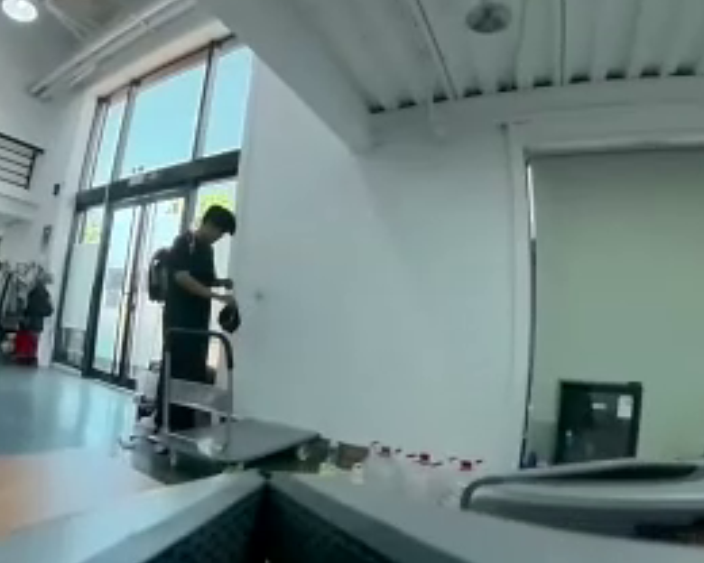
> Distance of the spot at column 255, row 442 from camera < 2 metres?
No
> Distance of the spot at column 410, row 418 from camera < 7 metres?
Yes
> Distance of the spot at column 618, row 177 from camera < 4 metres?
Yes
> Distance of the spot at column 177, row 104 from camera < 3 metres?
No
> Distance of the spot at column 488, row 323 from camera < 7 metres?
Yes
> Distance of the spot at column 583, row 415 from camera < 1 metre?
No
